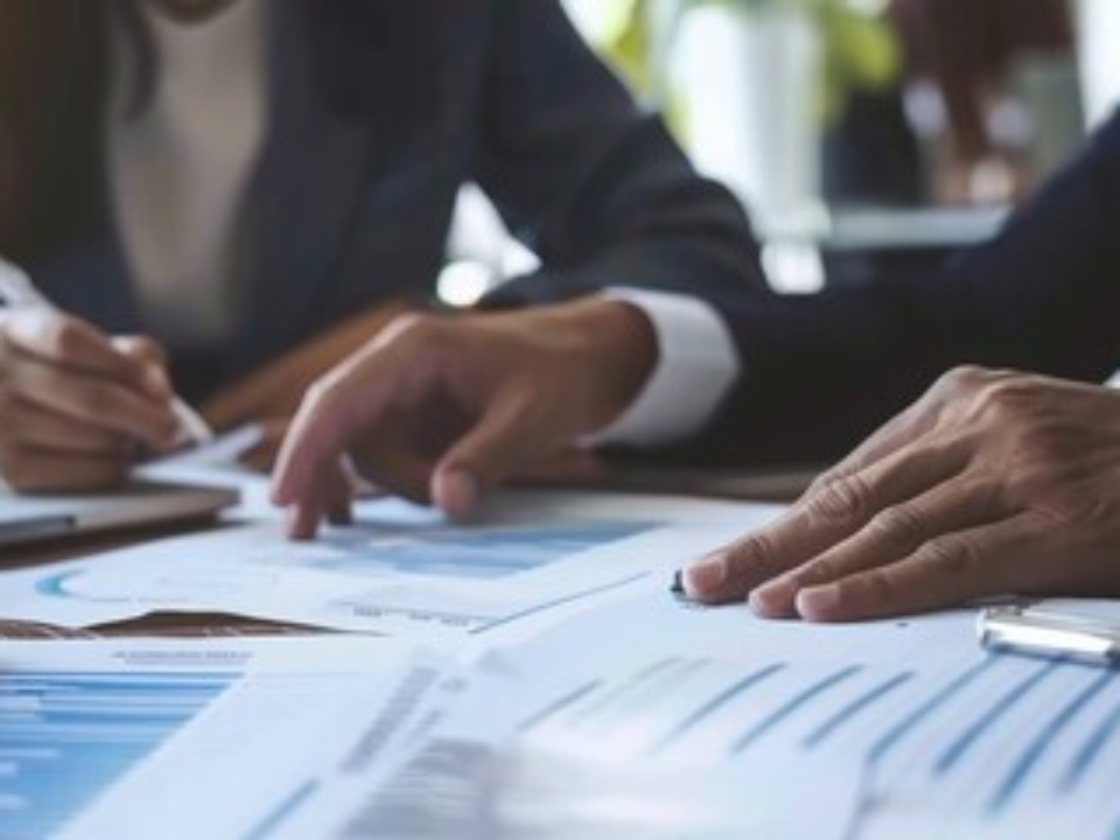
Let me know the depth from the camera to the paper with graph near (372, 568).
~104.3 centimetres.
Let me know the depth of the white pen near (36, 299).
~123.0 centimetres.
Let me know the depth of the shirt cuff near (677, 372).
~125.9 centimetres.
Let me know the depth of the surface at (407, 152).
~154.0 centimetres.
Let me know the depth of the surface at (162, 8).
~148.4 centimetres.
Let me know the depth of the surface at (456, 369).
~120.2 centimetres.
